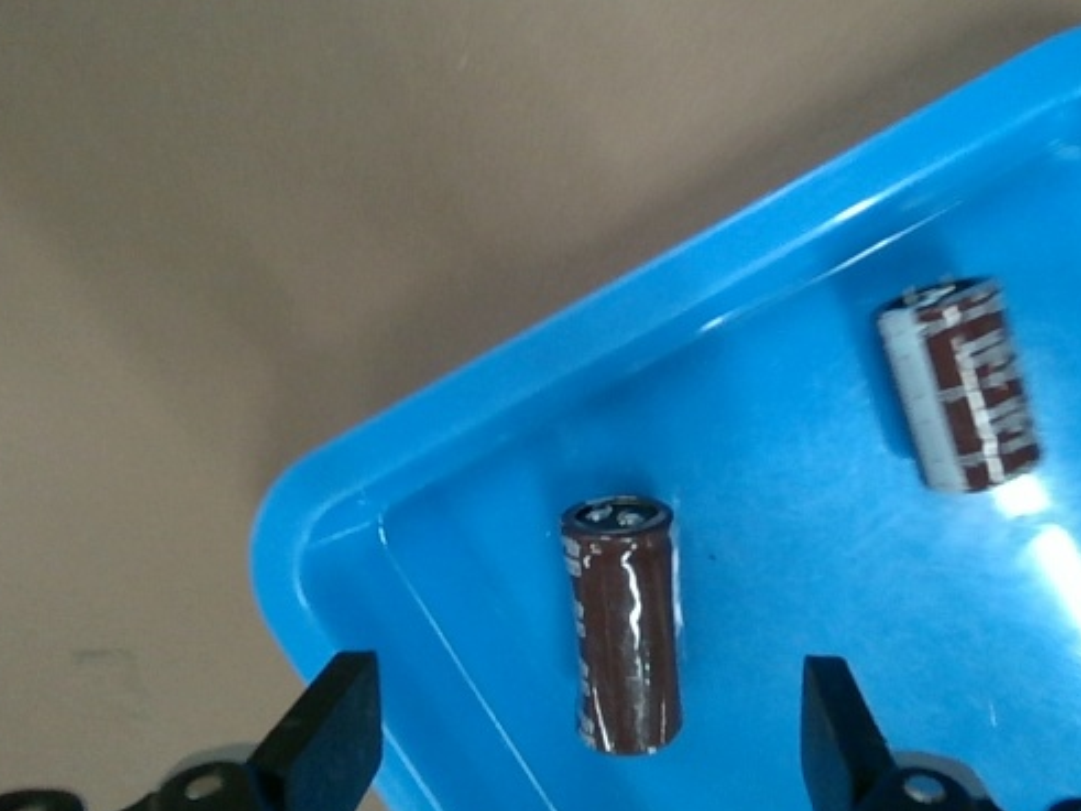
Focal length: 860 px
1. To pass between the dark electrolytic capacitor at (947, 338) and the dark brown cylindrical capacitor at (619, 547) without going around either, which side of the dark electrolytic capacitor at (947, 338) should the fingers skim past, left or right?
Left.
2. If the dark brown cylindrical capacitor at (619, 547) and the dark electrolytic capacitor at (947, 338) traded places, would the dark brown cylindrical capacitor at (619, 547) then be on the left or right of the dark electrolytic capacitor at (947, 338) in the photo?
Right.
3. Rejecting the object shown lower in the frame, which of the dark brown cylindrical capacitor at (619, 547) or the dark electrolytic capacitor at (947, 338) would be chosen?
The dark electrolytic capacitor.
